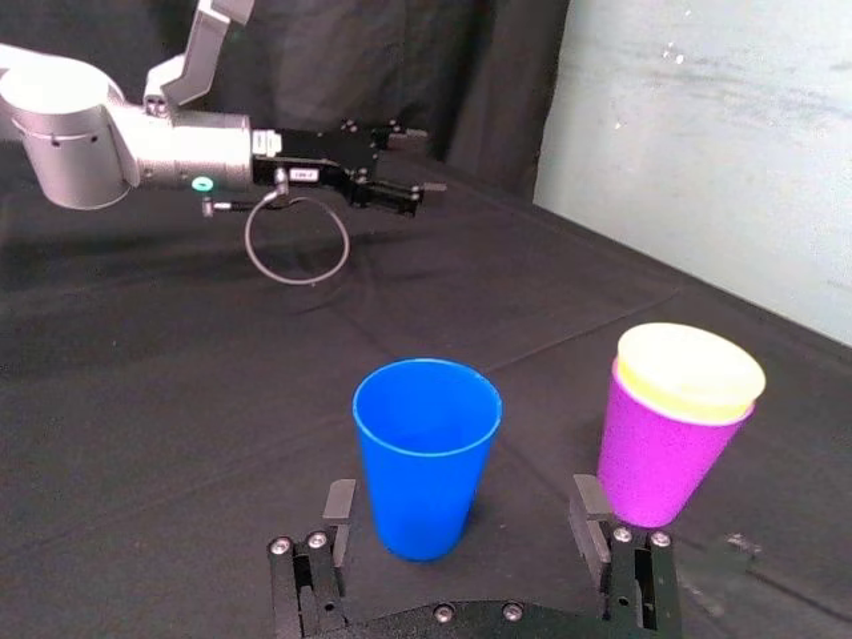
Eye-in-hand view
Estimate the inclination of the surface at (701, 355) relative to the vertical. Approx. 86 deg
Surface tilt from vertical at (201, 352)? Approx. 90 deg
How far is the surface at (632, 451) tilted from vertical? Approx. 7 deg
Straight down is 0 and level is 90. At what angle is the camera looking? Approx. 59 deg
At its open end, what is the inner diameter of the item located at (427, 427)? Approx. 60 millimetres
